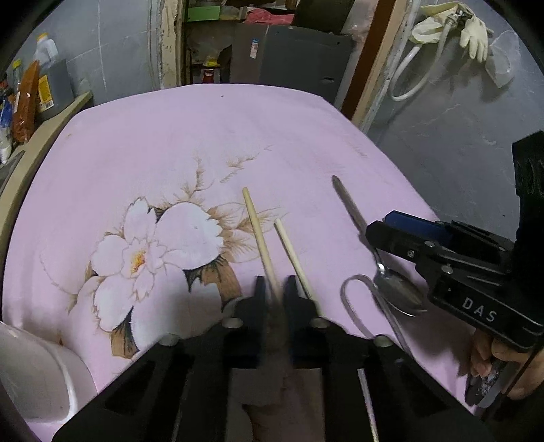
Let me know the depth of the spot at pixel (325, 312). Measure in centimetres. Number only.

11.8

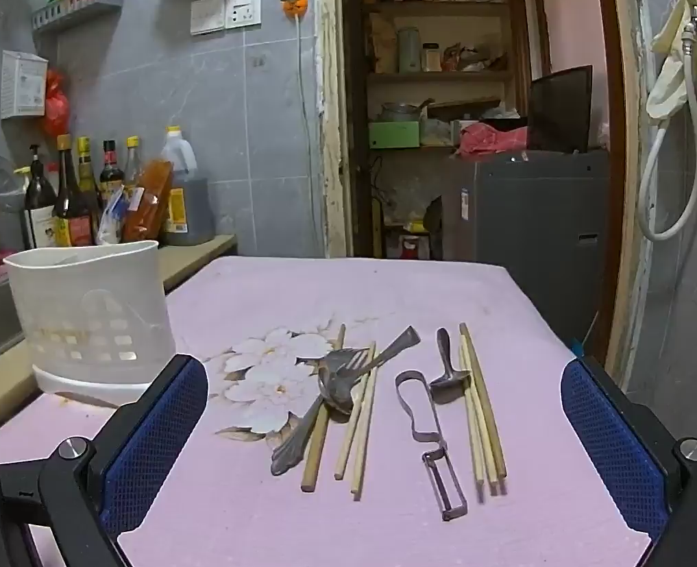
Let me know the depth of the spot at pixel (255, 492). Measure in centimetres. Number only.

23.0

